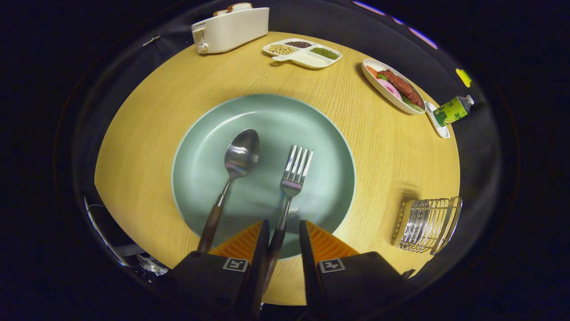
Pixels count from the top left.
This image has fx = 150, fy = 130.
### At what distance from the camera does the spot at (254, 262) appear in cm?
roughly 6.9 centimeters

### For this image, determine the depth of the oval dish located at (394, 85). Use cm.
roughly 22.0 centimeters

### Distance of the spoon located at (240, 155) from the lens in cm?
roughly 15.3 centimeters

